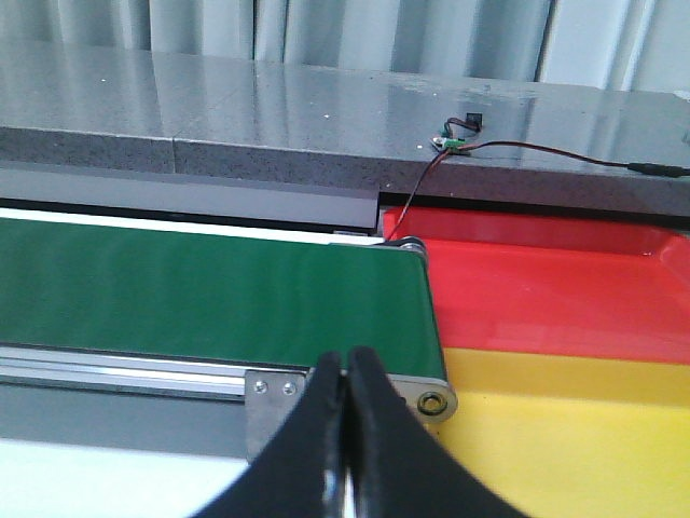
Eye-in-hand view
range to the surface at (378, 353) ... 30.3 cm.
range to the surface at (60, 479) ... 29.9 cm.
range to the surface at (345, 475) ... 8.8 cm.
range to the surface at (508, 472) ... 31.7 cm.
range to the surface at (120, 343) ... 29.6 cm.
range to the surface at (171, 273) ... 36.5 cm.
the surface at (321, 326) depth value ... 32.3 cm.
